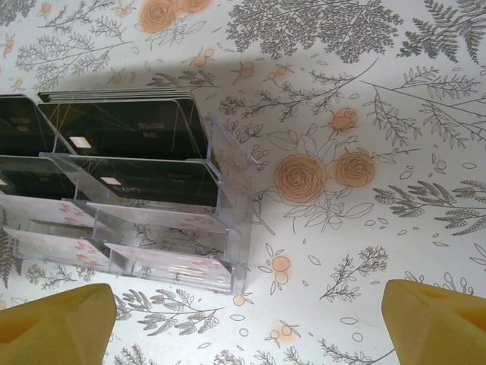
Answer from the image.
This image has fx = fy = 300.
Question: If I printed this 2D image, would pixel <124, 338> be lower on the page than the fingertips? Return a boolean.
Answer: True.

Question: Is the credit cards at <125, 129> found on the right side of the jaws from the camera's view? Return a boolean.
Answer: False

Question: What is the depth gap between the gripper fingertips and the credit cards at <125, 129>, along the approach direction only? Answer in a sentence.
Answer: Projected onto the approach axis, the distance from the fingertips to the credit cards at <125, 129> comes to 85 mm.

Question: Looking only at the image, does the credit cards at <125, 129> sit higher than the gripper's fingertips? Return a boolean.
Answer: True.

